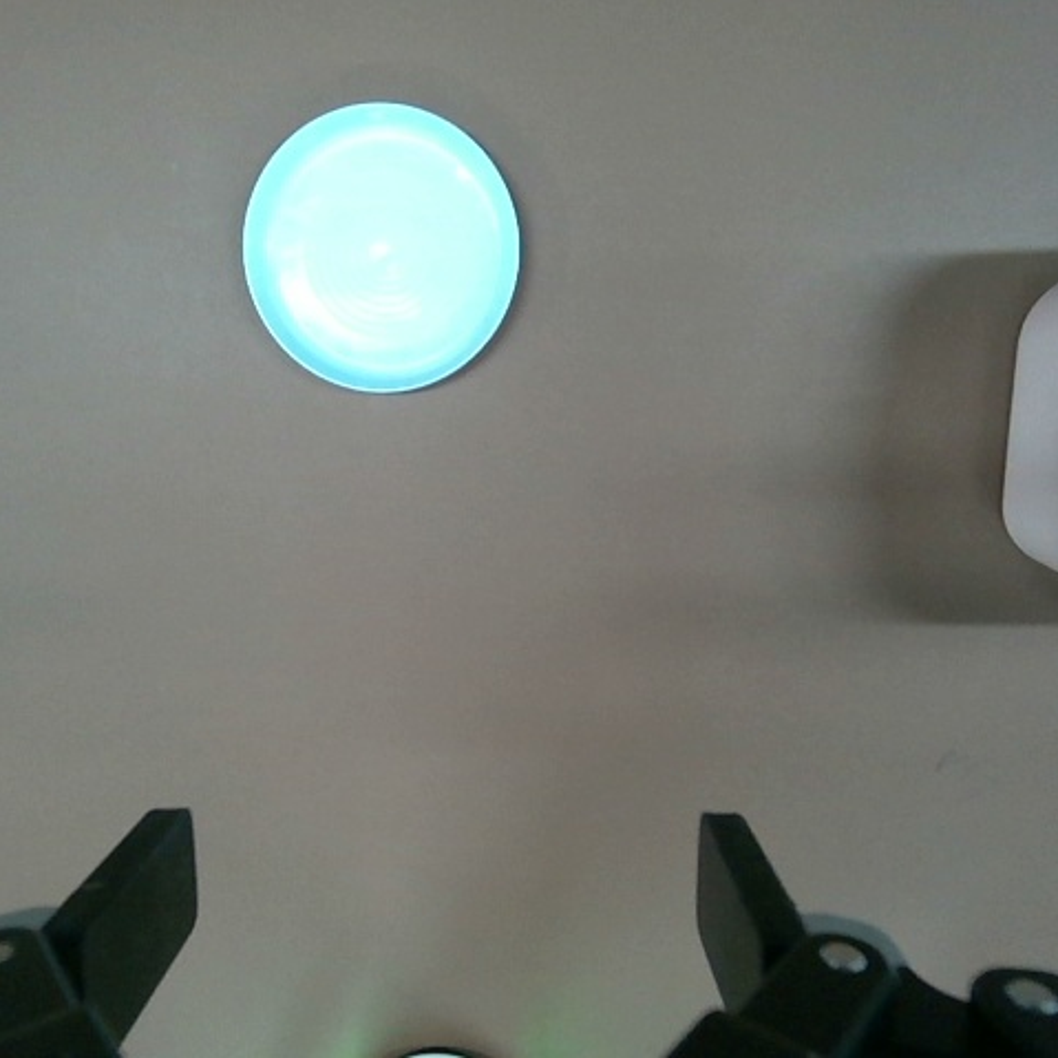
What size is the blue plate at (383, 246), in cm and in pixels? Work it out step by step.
Physical size ≈ 18.5 cm
Edges: (381, 104), (381, 392)
Size in the image = 392 − 104 = 288 px
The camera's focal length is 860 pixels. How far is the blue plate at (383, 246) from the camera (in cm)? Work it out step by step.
Depth = focal length × physical size / size in the image = 860 × 18.5 / 288 = 55.2 cm
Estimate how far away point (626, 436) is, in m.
0.602
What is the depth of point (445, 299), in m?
0.584
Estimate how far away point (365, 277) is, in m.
0.584
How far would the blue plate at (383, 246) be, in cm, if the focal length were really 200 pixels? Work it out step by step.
Depth = focal length × physical size / size in the image = 200 × 18.5 / 288 = 12.8 cm
